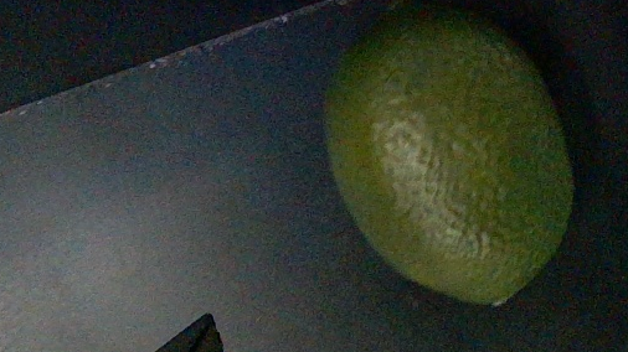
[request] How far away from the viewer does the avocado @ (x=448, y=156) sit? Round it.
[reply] The avocado @ (x=448, y=156) sits about 11 cm away.
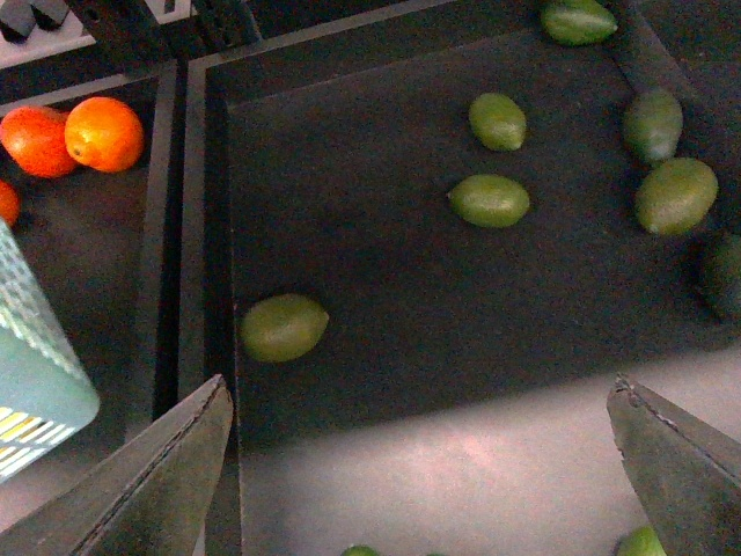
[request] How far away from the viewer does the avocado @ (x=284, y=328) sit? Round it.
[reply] The avocado @ (x=284, y=328) sits about 43 cm away.
